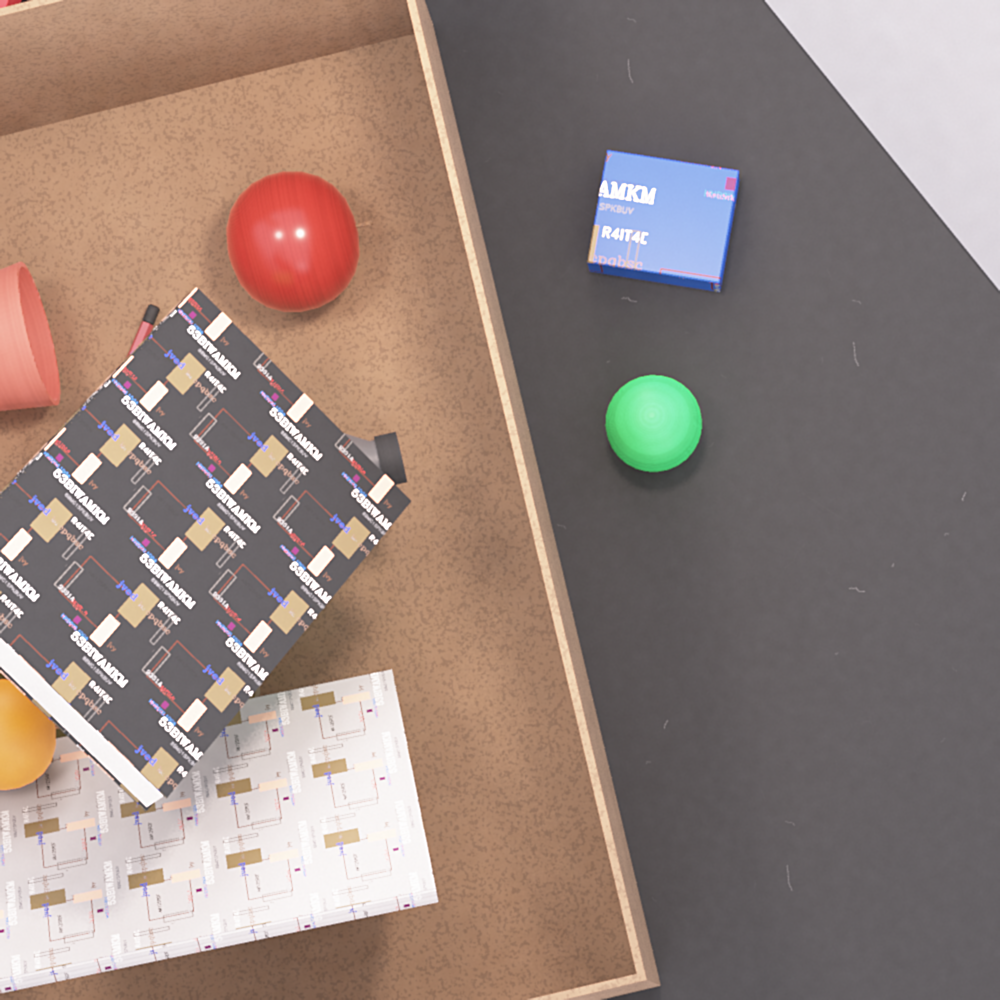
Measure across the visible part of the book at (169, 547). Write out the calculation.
Real span ≈ 17.1 cm
Edges: (52, 437), (284, 655)
Apparent span = sqrt((284 - 52)^2 + (655 - 437)^2) = 318 px
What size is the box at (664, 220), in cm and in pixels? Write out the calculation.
Real span ≈ 8.1 cm
Edges: (597, 210), (730, 231)
Apparent span = sqrt((730 - 597)^2 + (231 - 210)^2) = 135 px
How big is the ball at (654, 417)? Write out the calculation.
Real span ≈ 5.5 cm
Edges: (654, 376), (654, 470)
Apparent span = 470 - 376 = 94 px
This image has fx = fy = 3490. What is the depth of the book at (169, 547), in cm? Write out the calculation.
Depth = focal length * real span / apparent span = 3490 * 17.1 / 318 = 187.7 cm
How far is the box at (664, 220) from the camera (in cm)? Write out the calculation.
Depth = focal length * real span / apparent span = 3490 * 8.1 / 135 = 209.4 cm
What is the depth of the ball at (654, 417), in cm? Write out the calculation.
Depth = focal length * real span / apparent span = 3490 * 5.5 / 94 = 204.2 cm
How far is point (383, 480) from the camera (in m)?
1.95
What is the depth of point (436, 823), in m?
2.06
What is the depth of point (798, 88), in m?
2.12
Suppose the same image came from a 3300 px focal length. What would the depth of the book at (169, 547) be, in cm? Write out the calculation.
Depth = focal length * real span / apparent span = 3300 * 17.1 / 318 = 177.5 cm
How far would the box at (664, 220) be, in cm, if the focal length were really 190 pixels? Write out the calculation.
Depth = focal length * real span / apparent span = 190 * 8.1 / 135 = 11.4 cm
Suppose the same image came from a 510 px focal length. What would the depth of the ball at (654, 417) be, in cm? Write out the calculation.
Depth = focal length * real span / apparent span = 510 * 5.5 / 94 = 29.8 cm
